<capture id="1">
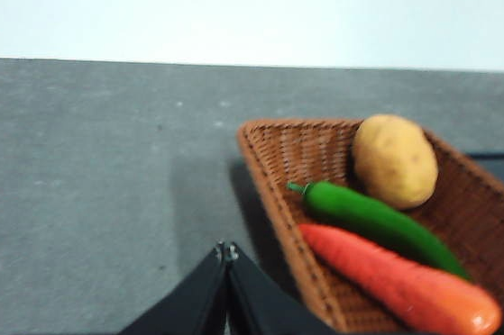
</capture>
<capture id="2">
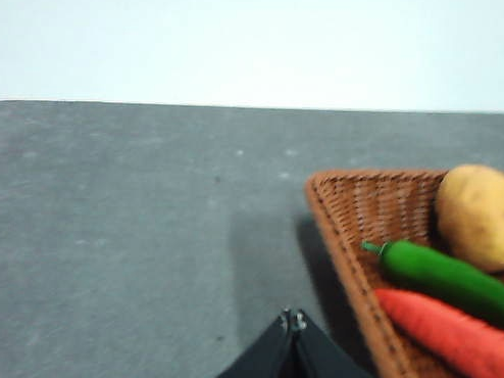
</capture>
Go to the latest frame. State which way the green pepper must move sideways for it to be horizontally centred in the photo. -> Left
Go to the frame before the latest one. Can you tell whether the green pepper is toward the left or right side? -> Right
